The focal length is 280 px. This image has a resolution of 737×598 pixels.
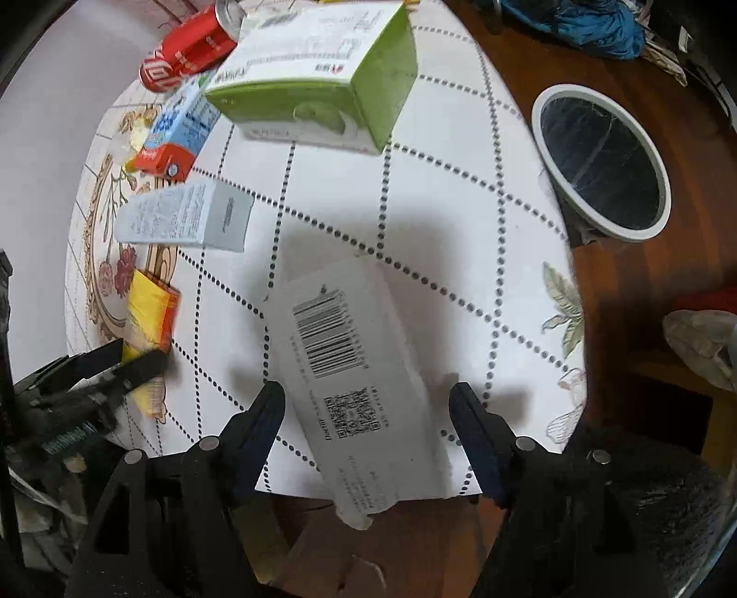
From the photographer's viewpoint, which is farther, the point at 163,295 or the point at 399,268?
the point at 163,295

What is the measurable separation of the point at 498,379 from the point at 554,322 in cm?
3.8

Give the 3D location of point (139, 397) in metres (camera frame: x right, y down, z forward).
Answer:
(-0.181, 0.069, 0.165)

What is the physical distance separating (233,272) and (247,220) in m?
0.030

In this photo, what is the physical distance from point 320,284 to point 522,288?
0.286 ft

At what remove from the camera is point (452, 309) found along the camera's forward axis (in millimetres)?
121

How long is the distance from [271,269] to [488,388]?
12.1 cm

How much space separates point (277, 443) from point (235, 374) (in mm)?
46

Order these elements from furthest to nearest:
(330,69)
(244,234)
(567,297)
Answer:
(244,234)
(567,297)
(330,69)

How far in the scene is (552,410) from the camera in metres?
0.110

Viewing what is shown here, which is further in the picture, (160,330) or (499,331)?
(160,330)

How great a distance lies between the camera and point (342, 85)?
7.9cm

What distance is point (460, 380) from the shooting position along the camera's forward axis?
0.120 m

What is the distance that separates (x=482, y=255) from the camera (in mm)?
118

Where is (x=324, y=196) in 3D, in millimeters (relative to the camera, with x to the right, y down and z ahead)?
(-22, -58, 135)

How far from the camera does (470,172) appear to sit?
0.118 metres

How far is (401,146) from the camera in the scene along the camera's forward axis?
12.6cm

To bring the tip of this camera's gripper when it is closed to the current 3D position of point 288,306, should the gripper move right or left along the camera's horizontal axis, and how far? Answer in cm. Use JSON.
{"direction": "left", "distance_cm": 2.9}

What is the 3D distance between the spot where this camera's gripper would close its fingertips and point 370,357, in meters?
0.039

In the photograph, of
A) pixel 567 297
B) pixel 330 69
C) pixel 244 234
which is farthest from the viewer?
pixel 244 234

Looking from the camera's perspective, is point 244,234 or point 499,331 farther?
point 244,234

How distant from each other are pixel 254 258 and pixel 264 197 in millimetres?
36

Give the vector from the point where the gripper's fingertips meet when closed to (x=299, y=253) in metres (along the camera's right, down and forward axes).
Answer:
(-0.035, -0.066, 0.009)

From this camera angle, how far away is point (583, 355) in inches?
4.32

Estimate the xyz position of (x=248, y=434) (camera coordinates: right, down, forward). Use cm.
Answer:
(-3.7, 3.8, 7.7)

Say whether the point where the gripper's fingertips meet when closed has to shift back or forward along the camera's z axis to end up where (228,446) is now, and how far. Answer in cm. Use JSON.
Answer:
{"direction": "back", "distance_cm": 5.8}

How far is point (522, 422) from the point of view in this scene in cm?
11.3
